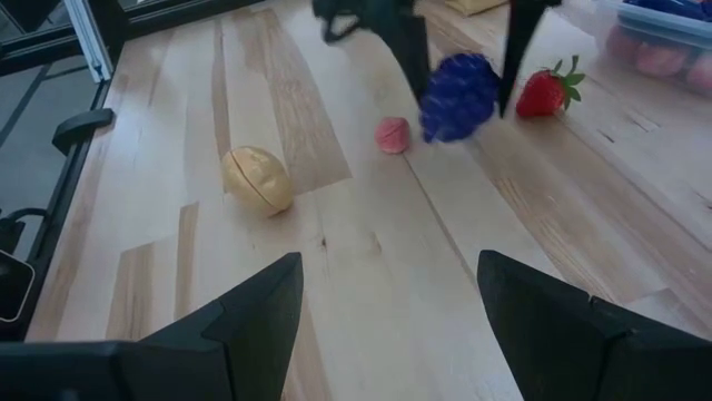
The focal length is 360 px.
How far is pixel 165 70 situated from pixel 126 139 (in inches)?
5.17

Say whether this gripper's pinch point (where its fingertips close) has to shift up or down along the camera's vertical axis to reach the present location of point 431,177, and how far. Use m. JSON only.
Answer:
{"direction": "up", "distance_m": 0.037}

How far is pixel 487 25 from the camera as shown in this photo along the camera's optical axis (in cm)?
38.5

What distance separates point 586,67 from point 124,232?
406 mm

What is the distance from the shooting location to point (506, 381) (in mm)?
171

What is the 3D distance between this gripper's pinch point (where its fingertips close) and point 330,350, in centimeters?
10.7

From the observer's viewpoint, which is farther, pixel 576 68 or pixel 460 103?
pixel 576 68

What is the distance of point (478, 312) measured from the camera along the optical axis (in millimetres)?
194

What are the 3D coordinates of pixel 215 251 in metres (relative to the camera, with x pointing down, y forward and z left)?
(0.033, 0.248, 0.097)

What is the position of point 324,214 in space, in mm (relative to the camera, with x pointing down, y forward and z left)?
(8, 254, 23)

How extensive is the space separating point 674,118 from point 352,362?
11.16 inches

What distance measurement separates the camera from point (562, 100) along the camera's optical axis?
0.884ft

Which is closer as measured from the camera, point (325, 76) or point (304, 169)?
point (304, 169)

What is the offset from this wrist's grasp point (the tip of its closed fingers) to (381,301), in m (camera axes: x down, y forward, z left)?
(0.038, 0.097, -0.003)

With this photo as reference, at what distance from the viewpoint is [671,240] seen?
0.664ft

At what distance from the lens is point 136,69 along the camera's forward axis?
455 millimetres

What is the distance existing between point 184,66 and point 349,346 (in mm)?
406

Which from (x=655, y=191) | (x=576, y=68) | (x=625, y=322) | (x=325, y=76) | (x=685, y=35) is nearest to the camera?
(x=625, y=322)

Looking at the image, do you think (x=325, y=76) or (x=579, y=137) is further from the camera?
(x=325, y=76)

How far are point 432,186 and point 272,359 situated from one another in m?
0.196

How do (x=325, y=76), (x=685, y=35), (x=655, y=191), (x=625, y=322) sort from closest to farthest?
1. (x=625, y=322)
2. (x=655, y=191)
3. (x=685, y=35)
4. (x=325, y=76)

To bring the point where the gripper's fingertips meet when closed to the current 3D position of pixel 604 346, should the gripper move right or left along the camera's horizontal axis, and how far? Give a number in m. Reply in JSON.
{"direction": "right", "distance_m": 0.030}

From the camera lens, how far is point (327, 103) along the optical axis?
339 mm

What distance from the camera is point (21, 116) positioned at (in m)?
0.426

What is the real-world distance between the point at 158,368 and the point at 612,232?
24.3 cm

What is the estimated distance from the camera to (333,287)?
217 mm

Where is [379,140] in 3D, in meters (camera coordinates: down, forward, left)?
(-0.048, 0.277, -0.018)
